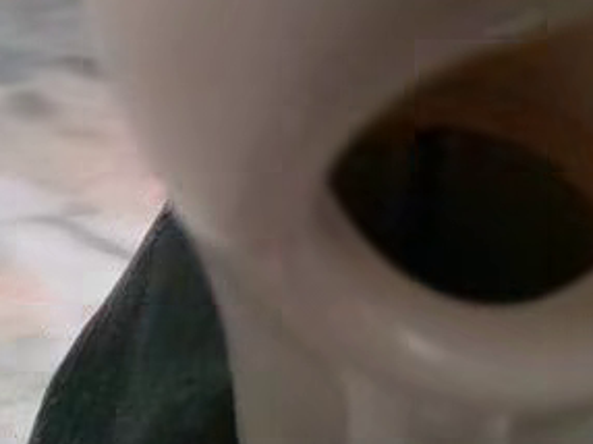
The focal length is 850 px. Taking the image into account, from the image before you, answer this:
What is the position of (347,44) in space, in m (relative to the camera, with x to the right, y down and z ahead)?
(0.003, -0.012, 0.055)

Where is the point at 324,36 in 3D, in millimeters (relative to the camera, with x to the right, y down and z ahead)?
(2, -12, 55)

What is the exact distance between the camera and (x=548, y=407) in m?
0.06

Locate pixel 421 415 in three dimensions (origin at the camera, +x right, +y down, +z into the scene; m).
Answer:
(0.008, 0.012, 0.055)

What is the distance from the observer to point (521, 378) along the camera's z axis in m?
0.05

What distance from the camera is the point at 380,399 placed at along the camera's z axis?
56 millimetres

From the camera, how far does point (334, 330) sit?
0.06 m

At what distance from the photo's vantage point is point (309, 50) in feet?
0.18

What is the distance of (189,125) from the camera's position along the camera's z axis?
0.196ft

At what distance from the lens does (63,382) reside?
0.07 meters

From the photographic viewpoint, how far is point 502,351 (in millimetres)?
55

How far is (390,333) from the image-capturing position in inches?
2.16
